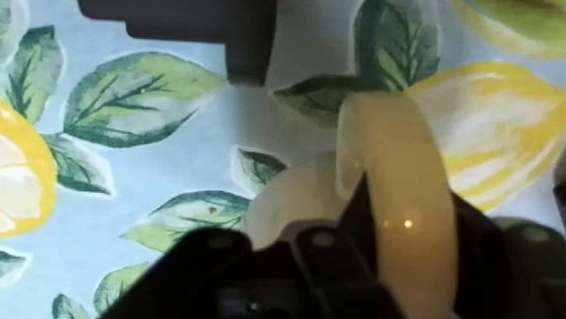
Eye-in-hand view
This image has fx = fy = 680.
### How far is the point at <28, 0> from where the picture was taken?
About 213 mm.

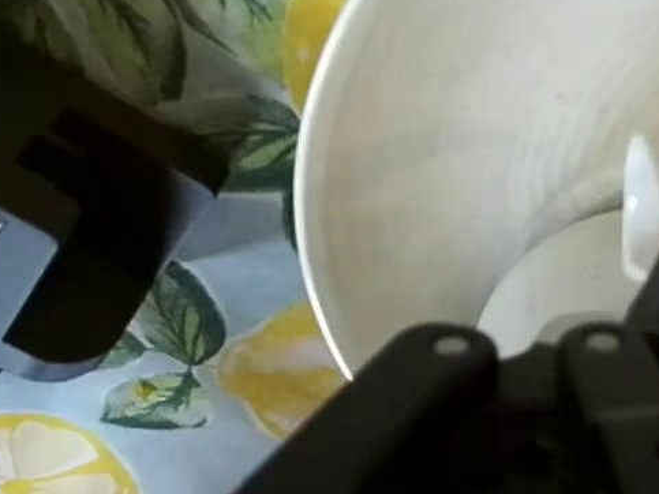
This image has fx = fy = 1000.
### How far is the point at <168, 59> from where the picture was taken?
About 233 mm.

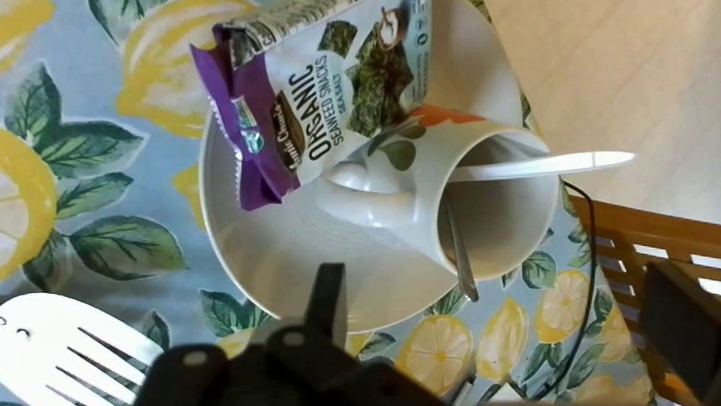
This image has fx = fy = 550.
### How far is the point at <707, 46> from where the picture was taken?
About 1786 mm.

